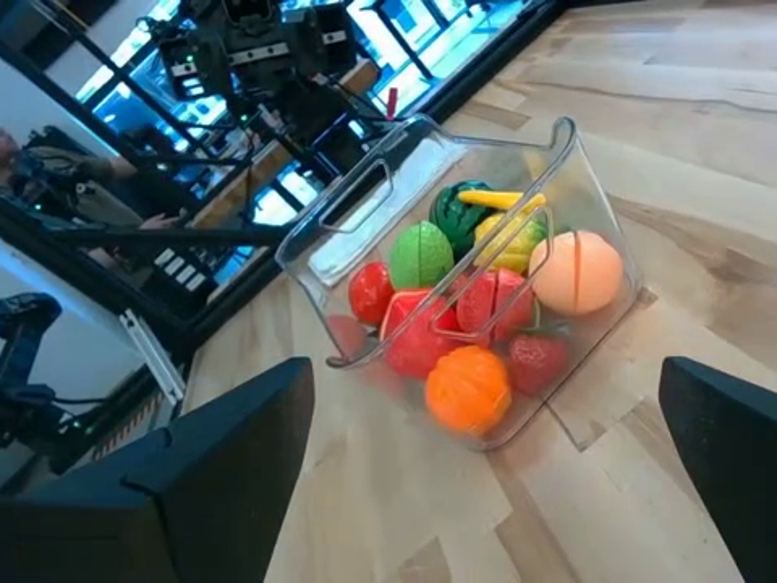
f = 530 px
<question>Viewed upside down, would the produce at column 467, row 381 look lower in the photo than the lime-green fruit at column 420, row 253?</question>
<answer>no</answer>
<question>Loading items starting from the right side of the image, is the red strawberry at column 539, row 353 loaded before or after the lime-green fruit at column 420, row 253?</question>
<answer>before</answer>
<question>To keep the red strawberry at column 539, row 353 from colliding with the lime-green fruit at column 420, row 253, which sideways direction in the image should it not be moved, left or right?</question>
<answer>left</answer>
